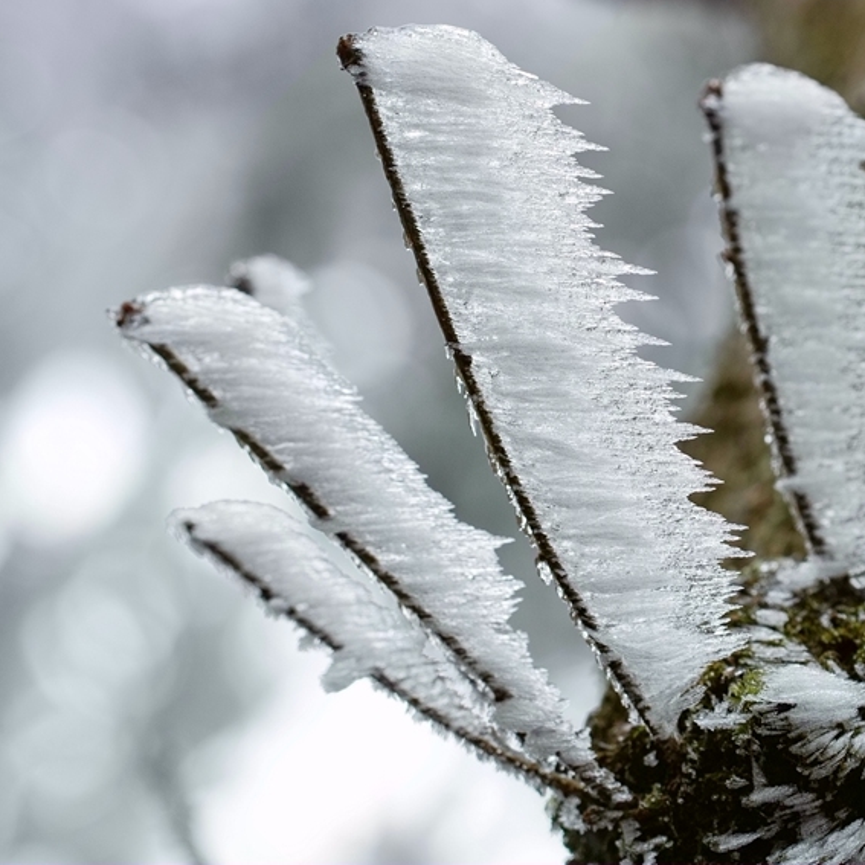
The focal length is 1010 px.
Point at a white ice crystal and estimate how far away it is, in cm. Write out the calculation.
Position in the image: (554, 356)
Endpoints: (414, 26), (694, 697)
Apparent span = √((694 - 414)² + (697 - 26)²) = 727 px
Real span ≈ 8.0 cm
Depth = focal length · real span / apparent span = 1010 · 8.0 / 727 = 11.1 cm
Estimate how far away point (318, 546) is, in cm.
11.5
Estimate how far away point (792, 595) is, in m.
0.14
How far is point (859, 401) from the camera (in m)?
0.14
